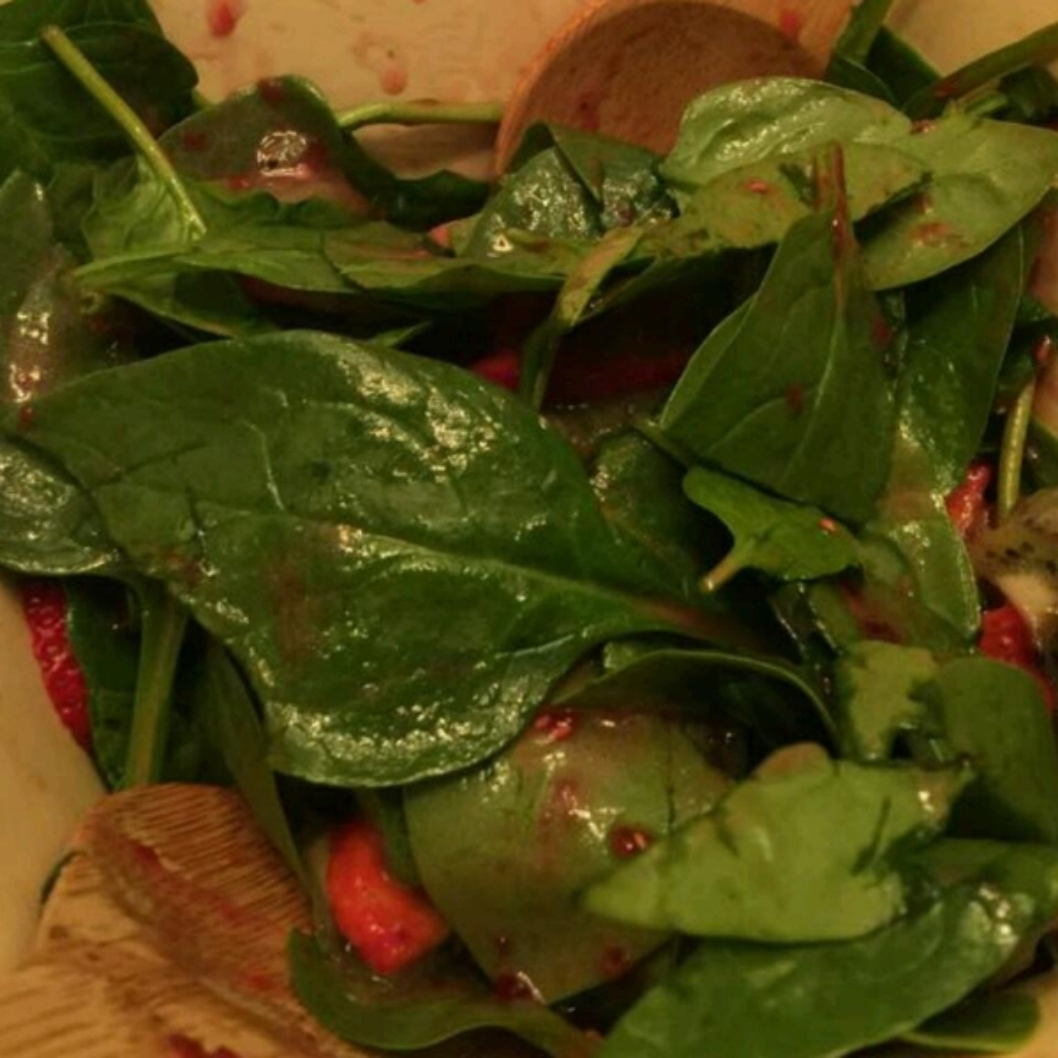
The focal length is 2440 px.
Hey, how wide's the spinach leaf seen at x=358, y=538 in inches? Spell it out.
two inches
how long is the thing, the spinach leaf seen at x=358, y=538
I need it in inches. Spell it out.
three inches
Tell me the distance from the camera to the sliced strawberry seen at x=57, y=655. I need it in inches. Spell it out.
eleven inches
